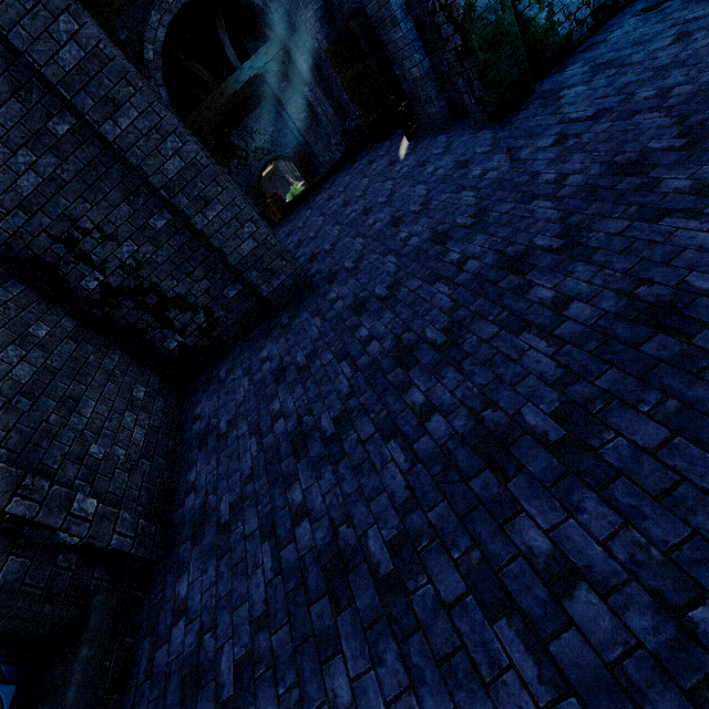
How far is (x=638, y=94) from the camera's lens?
4.41 meters

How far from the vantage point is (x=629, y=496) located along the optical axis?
6.46 feet

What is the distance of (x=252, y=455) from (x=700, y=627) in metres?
3.88

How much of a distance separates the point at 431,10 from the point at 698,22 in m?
3.72

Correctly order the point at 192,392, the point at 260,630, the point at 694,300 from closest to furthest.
the point at 694,300 < the point at 260,630 < the point at 192,392

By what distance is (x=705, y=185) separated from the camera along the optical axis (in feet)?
9.81

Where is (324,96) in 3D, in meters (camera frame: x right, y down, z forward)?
(-1.09, -9.19, 12.65)

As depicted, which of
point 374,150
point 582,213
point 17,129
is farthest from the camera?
point 374,150

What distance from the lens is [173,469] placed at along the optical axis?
5215 mm

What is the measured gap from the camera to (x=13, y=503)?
125 inches

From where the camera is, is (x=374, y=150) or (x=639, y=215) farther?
(x=374, y=150)

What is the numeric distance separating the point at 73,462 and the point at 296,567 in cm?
294

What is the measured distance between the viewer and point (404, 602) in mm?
2289

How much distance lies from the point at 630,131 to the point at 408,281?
2979 millimetres

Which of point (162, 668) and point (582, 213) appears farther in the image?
point (582, 213)

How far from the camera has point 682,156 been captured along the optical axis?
3338 millimetres

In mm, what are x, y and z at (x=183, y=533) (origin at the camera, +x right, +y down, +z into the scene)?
(-1978, 2068, 4098)

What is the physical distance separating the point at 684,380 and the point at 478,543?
5.31 ft

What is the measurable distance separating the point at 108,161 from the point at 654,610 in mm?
7242

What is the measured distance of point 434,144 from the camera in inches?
303

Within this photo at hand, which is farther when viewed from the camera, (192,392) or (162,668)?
(192,392)

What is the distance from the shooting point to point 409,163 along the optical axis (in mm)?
7891

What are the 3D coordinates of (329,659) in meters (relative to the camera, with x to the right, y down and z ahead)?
(-0.16, 2.01, 2.33)
